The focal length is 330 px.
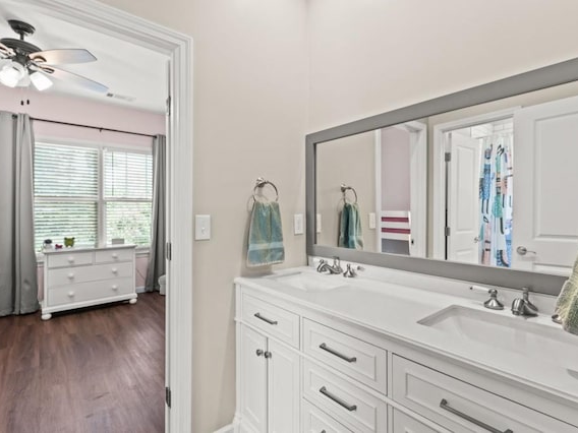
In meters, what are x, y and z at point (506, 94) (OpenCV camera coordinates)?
(0.83, -0.47, 1.21)

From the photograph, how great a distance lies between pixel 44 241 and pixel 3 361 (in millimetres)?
1882

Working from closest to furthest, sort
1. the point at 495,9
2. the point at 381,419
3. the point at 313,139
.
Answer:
1. the point at 381,419
2. the point at 495,9
3. the point at 313,139

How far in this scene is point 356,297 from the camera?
1.38 metres

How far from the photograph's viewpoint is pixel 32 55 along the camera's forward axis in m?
2.60

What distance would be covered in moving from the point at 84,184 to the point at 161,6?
3747mm

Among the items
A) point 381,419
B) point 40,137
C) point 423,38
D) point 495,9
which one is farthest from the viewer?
point 40,137

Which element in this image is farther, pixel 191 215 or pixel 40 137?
pixel 40 137

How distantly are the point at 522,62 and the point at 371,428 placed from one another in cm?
139

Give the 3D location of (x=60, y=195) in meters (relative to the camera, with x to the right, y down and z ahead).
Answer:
(-2.97, -0.27, 4.34)

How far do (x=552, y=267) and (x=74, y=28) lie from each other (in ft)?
11.4

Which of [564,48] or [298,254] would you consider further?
[298,254]

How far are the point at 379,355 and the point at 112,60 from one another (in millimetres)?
3533

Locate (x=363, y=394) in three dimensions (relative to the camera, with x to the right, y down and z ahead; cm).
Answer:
(25, 58, 106)

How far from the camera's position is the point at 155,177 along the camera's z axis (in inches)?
194

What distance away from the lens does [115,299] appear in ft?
13.9

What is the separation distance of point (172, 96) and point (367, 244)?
1246mm

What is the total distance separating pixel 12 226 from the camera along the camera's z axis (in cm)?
388

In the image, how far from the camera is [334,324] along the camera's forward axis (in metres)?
1.17

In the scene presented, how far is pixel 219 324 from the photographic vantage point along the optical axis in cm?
171

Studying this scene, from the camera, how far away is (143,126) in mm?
4932

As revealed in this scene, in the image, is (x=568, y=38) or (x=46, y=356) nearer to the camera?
(x=568, y=38)

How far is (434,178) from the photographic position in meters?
1.49
